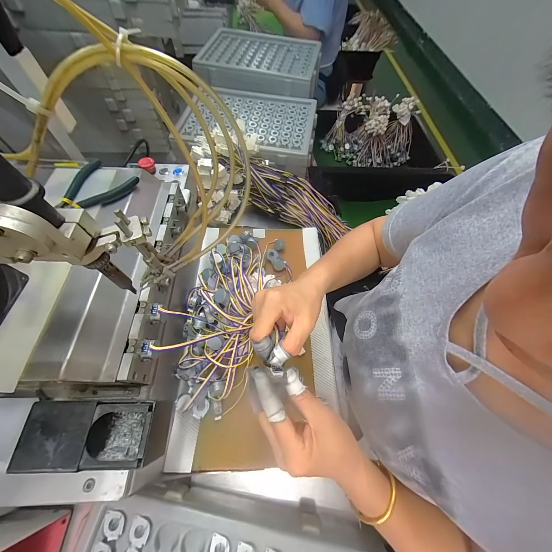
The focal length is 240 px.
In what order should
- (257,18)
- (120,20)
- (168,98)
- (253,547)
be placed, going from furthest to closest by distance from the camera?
(257,18) > (168,98) > (120,20) > (253,547)

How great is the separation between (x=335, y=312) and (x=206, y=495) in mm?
370

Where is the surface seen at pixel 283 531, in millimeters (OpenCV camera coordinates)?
(10, 335, 309)

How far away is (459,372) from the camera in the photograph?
0.622 feet

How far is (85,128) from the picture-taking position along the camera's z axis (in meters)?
0.68

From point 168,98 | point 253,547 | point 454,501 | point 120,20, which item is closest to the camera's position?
point 454,501

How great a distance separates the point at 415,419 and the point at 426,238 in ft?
0.56

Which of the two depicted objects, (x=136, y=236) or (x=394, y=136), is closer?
(x=136, y=236)

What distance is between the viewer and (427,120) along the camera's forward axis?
1.12 m

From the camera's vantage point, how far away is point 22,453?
209mm

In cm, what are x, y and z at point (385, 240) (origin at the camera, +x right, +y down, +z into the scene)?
(16.0, -5.2, 34.4)

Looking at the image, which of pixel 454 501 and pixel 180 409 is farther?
pixel 180 409

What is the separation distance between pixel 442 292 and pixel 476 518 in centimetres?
16.0

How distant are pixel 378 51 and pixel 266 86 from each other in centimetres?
133.5

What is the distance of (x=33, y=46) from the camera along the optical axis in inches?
21.01

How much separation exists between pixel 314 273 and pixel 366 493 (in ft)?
0.71

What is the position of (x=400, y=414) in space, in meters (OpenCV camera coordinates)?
(0.114, 0.127, 0.217)

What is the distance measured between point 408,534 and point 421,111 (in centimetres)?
142.3

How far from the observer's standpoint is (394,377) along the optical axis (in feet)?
0.75

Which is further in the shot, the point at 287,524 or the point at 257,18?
the point at 257,18

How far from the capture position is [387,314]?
0.25m

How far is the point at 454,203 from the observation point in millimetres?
230

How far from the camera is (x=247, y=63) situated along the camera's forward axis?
809 millimetres
